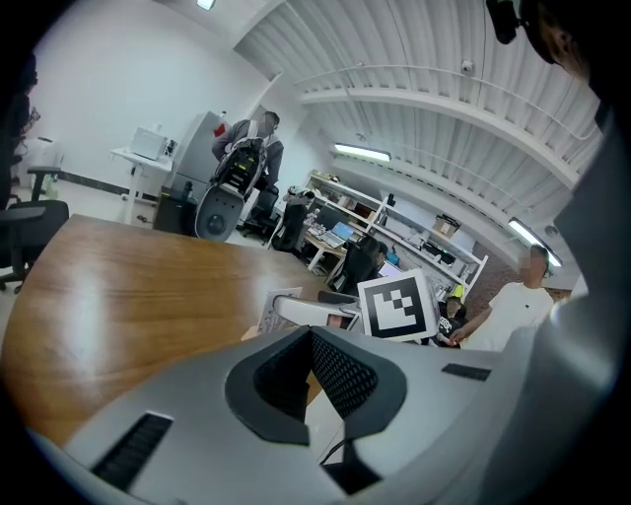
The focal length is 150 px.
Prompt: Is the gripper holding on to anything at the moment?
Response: No, the gripper doesn't appear to be holding anything.

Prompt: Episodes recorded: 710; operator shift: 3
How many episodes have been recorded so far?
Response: So far, 710 episodes have been recorded.

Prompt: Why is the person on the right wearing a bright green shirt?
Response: The shirt worn by the person on the right is actually white, not green.

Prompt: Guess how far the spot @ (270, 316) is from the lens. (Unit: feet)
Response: 0.9

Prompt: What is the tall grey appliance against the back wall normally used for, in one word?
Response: Refrigeration

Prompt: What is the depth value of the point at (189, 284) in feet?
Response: 1.0

